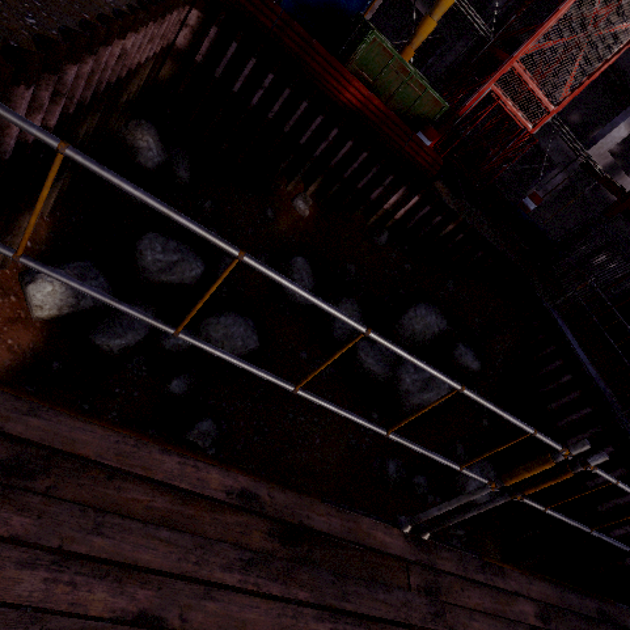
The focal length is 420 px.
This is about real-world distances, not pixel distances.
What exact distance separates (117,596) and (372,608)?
1.46 meters

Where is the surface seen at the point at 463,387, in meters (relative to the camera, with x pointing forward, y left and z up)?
(2.01, -0.71, -0.34)

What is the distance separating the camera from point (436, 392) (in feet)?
32.9

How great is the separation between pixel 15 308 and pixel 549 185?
2151 centimetres

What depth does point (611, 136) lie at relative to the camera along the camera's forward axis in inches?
715

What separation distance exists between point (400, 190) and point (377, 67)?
4080mm

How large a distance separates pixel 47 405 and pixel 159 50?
8779 mm

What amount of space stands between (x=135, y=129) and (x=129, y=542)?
31.6 ft

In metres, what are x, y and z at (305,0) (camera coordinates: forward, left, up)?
(13.40, 0.30, 10.39)

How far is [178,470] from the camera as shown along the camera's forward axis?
224 centimetres

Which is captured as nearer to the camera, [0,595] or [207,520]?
[0,595]

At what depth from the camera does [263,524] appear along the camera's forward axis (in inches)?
94.5

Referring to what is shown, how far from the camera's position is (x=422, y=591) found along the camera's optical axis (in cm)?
284

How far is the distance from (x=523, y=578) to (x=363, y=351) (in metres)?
6.86

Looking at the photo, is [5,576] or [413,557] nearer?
[5,576]

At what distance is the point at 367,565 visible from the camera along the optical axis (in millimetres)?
2698

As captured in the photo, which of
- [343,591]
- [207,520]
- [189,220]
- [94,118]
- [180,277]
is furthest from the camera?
[180,277]

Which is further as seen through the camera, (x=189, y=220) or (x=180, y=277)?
(x=180, y=277)

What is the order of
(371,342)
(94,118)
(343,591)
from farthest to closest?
1. (371,342)
2. (94,118)
3. (343,591)

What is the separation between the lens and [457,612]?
2.93 m

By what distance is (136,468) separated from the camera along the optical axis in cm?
211

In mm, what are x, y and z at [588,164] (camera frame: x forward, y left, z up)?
(18565, -12429, 6873)

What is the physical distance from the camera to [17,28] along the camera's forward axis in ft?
12.2
